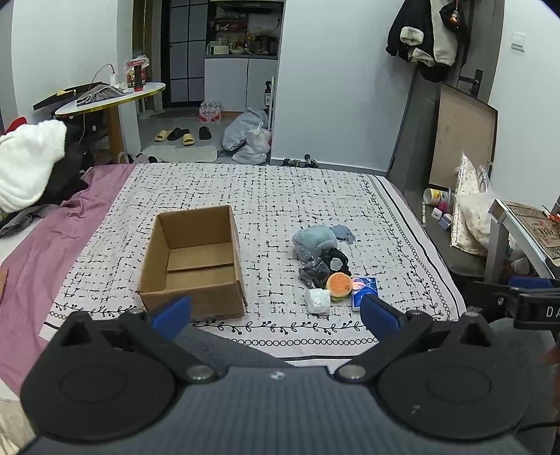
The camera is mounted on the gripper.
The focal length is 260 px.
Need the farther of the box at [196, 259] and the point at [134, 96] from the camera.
My answer is the point at [134, 96].
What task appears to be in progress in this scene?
The gripper appears to be positioned to pack a group of small items into an open cardboard container.
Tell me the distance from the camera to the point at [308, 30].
It's about 4.1 feet away.
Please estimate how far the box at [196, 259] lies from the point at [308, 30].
I'd say 5.1 feet.
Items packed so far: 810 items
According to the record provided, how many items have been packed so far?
A total of 810 items have been packed so far.
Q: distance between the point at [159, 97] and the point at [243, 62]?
They're about 4.4 feet apart.
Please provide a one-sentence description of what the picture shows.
A black gripper is held over a white patterned surface bearing an empty open cardboard box and a cluster of small assorted objects, with a cluttered room in the background.
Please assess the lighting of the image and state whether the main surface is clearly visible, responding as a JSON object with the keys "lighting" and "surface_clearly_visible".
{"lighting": "bright", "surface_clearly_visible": true}
